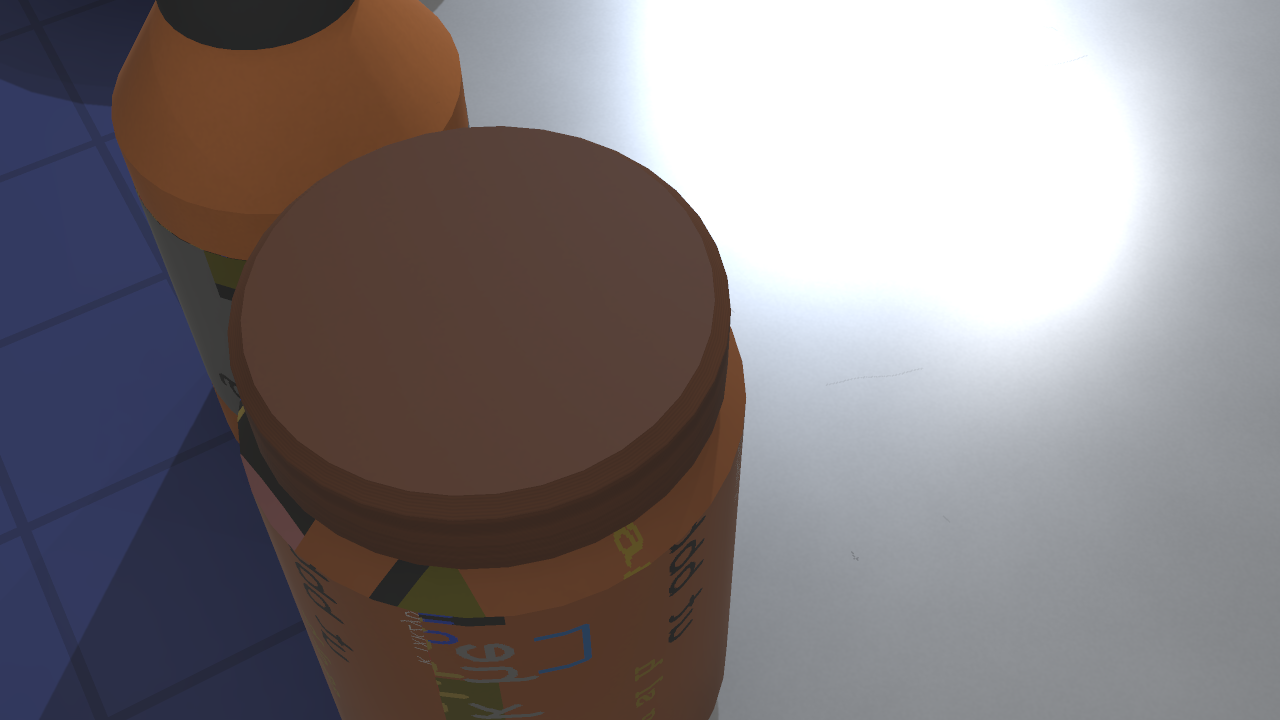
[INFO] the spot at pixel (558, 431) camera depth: 17.7 cm
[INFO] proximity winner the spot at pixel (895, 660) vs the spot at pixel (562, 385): the spot at pixel (562, 385)
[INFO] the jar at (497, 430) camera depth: 17.7 cm
